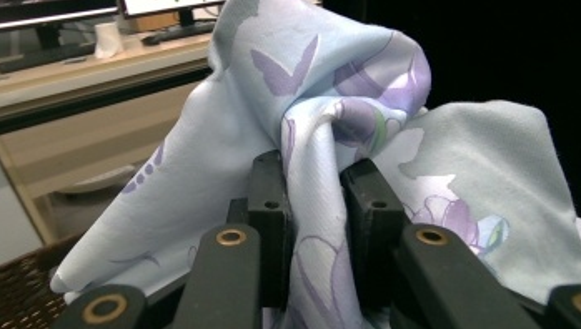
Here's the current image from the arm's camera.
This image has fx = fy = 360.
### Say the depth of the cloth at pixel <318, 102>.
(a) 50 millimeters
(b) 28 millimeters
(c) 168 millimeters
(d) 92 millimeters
(d)

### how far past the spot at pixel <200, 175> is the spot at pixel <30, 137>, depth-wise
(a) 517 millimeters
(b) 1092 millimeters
(b)

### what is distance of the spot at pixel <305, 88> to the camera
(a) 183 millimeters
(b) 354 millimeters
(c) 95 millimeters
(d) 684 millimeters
(c)

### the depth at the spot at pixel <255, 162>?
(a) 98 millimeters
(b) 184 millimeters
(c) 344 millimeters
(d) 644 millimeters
(a)

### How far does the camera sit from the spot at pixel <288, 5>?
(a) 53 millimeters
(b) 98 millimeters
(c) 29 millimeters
(b)

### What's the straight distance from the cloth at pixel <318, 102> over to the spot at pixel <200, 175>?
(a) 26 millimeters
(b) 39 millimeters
(b)

